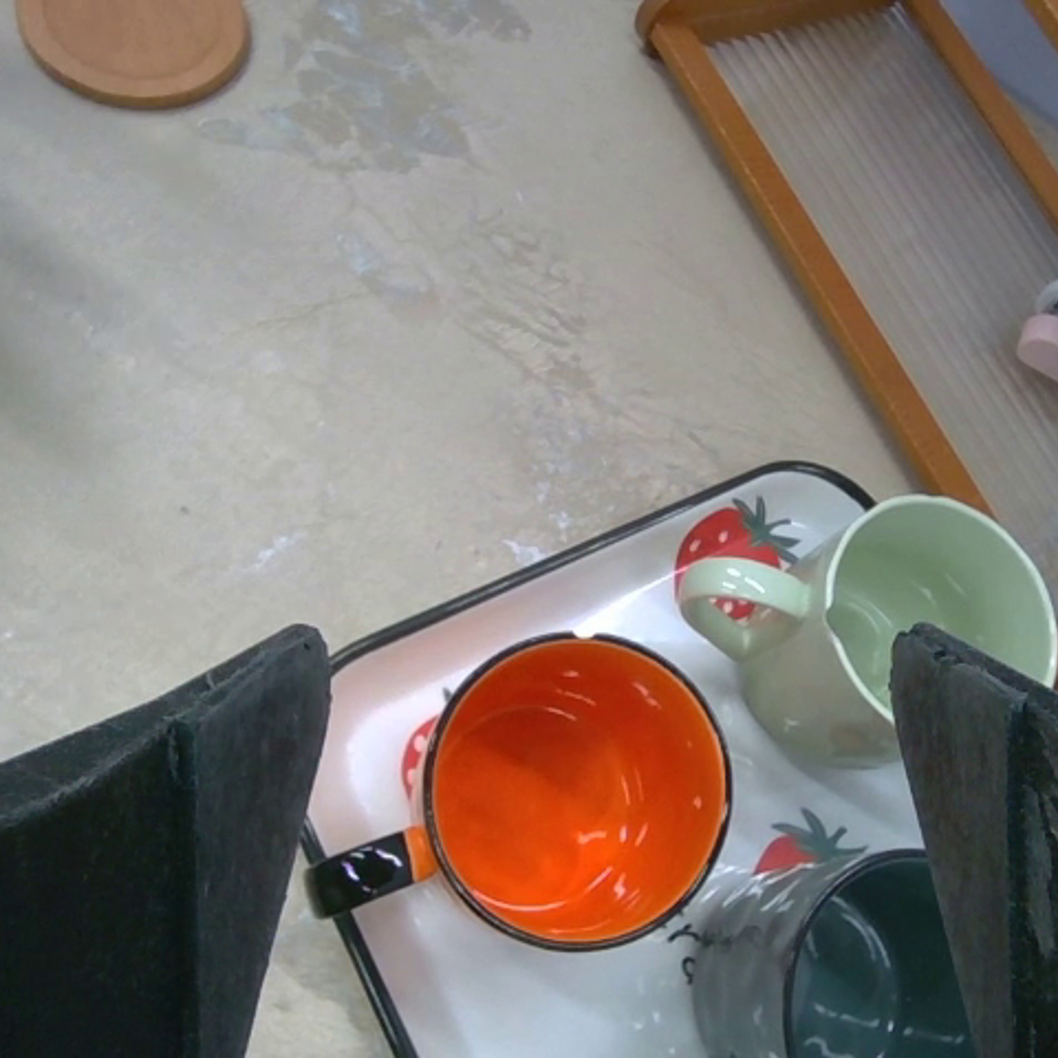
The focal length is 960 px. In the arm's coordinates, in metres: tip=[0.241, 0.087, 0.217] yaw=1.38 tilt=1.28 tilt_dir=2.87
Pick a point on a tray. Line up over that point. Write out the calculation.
Tray: pixel (481, 997)
Where the gripper would land: (464, 797)
Gap right in the picture ≈ 0.010 m
Gap up in the picture ≈ -0.064 m
Picture right, in the arm's axes = (cos(yaw), sin(yaw)) = (cos(1.38), sin(1.38)) = (0.190, 0.982)
Picture up, in the arm's axes = (-sin(yaw), cos(yaw)) = (-0.982, 0.190)
Move = gap right * picture right + gap up * picture up = 0.010 * (0.190, 0.982) + (-0.064) * (-0.982, 0.190) = (0.065, -0.002) m
Target = tip + move = (0.241, 0.087) + (0.065, -0.002) = (0.306, 0.085) m
Distance to move = sqrt(0.065^2 + (-0.002)^2) = 0.065 m
Lined up before the move (within 0.02 m)? 0.065 >= 0.02, so no
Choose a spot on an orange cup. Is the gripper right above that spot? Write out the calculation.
Orange cup: pixel (571, 794)
Where the gripper would land: (464, 797)
Gap right in the picture ≈ 0.038 m
Gap up in the picture ≈ 0.002 m
Picture right, in the arm's axes = (cos(yaw), sin(yaw)) = (cos(1.38), sin(1.38)) = (0.190, 0.982)
Picture up, in the arm's axes = (-sin(yaw), cos(yaw)) = (-0.982, 0.190)
Move = gap right * picture right + gap up * picture up = 0.038 * (0.190, 0.982) + 0.002 * (-0.982, 0.190) = (0.005, 0.038) m
Target = tip + move = (0.241, 0.087) + (0.005, 0.038) = (0.246, 0.125) m
Distance to move = sqrt(0.005^2 + 0.038^2) = 0.038 m
Lined up (within 0.02 m)? 0.038 >= 0.02, so no
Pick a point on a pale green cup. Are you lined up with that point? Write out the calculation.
Pale green cup: pixel (922, 563)
Where the gripper would land: (464, 797)
Gap right in the picture ≈ 0.159 m
Gap up in the picture ≈ 0.084 m
Picture right, in the arm's axes = (cos(yaw), sin(yaw)) = (cos(1.38), sin(1.38)) = (0.190, 0.982)
Picture up, in the arm's axes = (-sin(yaw), cos(yaw)) = (-0.982, 0.190)
Move = gap right * picture right + gap up * picture up = 0.159 * (0.190, 0.982) + 0.084 * (-0.982, 0.190) = (-0.052, 0.172) m
Target = tip + move = (0.241, 0.087) + (-0.052, 0.172) = (0.189, 0.259) m
Distance to move = sqrt((-0.052)^2 + 0.172^2) = 0.180 m
Lined up (within 0.02 m)? 0.180 >= 0.02, so no
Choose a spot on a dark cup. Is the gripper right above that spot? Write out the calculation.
Dark cup: pixel (825, 979)
Where the gripper would land: (464, 797)
Gap right in the picture ≈ 0.136 m
Gap up in the picture ≈ -0.061 m
Picture right, in the arm's axes = (cos(yaw), sin(yaw)) = (cos(1.38), sin(1.38)) = (0.190, 0.982)
Picture up, in the arm's axes = (-sin(yaw), cos(yaw)) = (-0.982, 0.190)
Move = gap right * picture right + gap up * picture up = 0.136 * (0.190, 0.982) + (-0.061) * (-0.982, 0.190) = (0.086, 0.122) m
Target = tip + move = (0.241, 0.087) + (0.086, 0.122) = (0.327, 0.209) m
Distance to move = sqrt(0.086^2 + 0.122^2) = 0.149 m
Lined up (within 0.02 m)? 0.149 >= 0.02, so no
